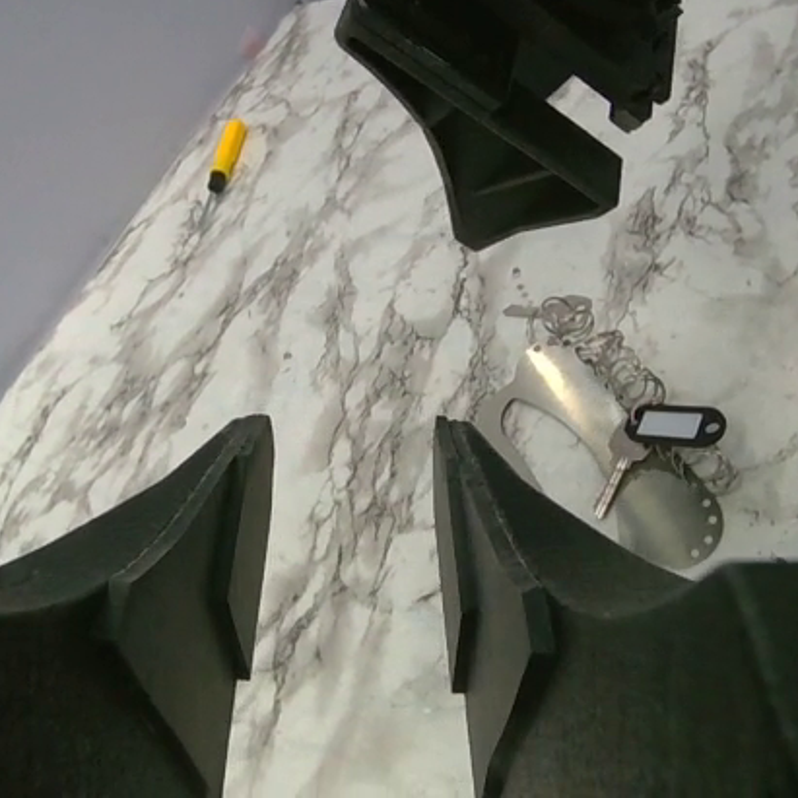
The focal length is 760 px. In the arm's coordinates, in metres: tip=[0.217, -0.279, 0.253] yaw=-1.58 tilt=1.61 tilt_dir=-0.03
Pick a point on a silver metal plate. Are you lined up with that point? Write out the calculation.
Silver metal plate: at (672, 525)
Where the gripper would land, going straight down: (620, 739)
Error right in the image: about 0.042 m
Error up in the image: about 0.085 m
Image right, in the arm's axes = (cos(yaw), sin(yaw)) = (cos(-1.58), sin(-1.58)) = (-0.009, -1.000)
Image up, in the arm's axes = (-sin(yaw), cos(yaw)) = (1.000, -0.009)
Move = error right * image right + error up * image up = 0.042 * (-0.009, -1.000) + 0.085 * (1.000, -0.009) = (0.085, -0.043) m
New position = tip + move = (0.217, -0.279) + (0.085, -0.043) = (0.302, -0.322) m
Length of the move = sqrt(0.085^2 + (-0.043)^2) = 0.095 m
Lined up (within 0.02 m)? 0.095 >= 0.02, so no
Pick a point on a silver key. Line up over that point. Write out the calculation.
Silver key: at (624, 449)
Where the gripper would land, going straight down: (620, 739)
Error right in the image: about 0.030 m
Error up in the image: about 0.129 m
Image right, in the arm's axes = (cos(yaw), sin(yaw)) = (cos(-1.58), sin(-1.58)) = (-0.009, -1.000)
Image up, in the arm's axes = (-sin(yaw), cos(yaw)) = (1.000, -0.009)
Move = error right * image right + error up * image up = 0.030 * (-0.009, -1.000) + 0.129 * (1.000, -0.009) = (0.129, -0.031) m
New position = tip + move = (0.217, -0.279) + (0.129, -0.031) = (0.346, -0.310) m
Length of the move = sqrt(0.129^2 + (-0.031)^2) = 0.133 m
Lined up to begin with (within 0.02 m)? 0.133 >= 0.02, so no
